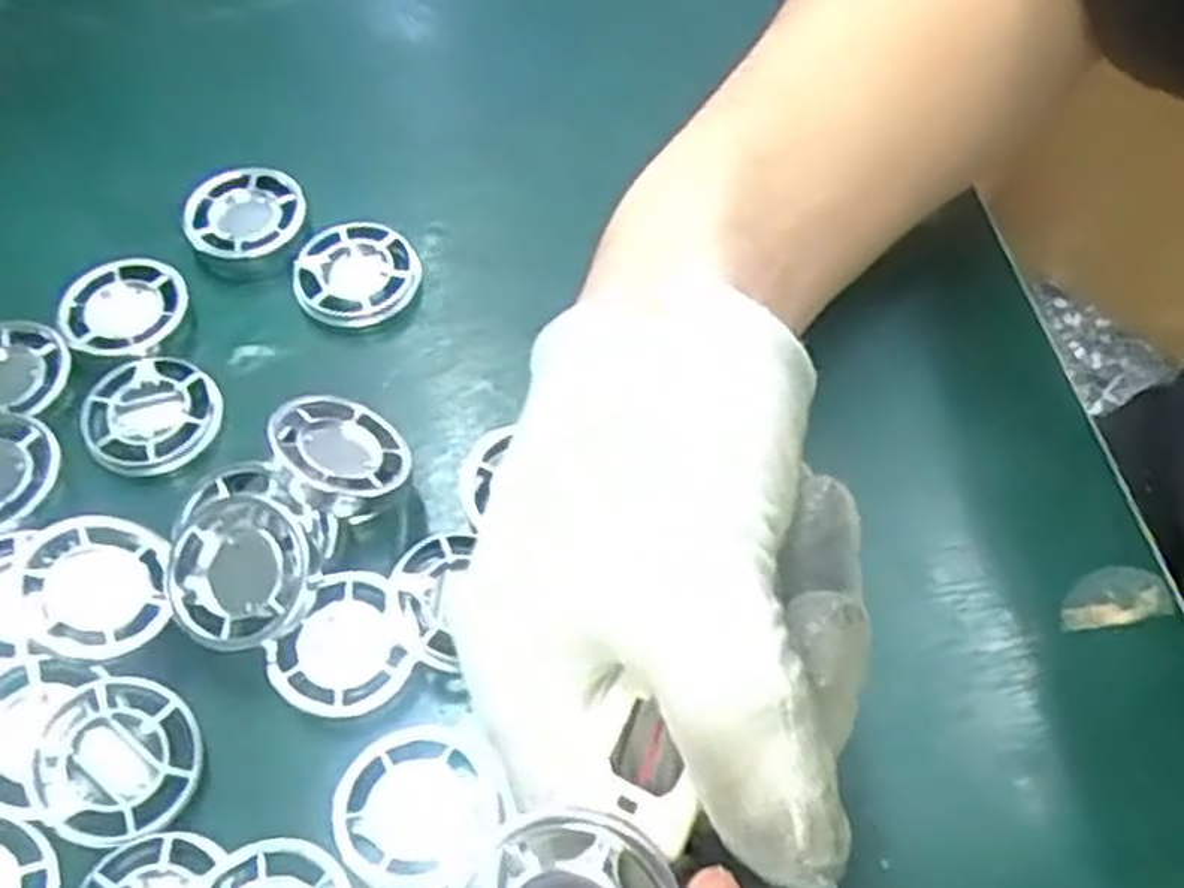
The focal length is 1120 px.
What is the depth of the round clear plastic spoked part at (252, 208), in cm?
36.9
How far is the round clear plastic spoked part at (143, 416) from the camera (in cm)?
33.3
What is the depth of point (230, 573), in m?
0.282
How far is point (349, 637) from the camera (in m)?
0.283
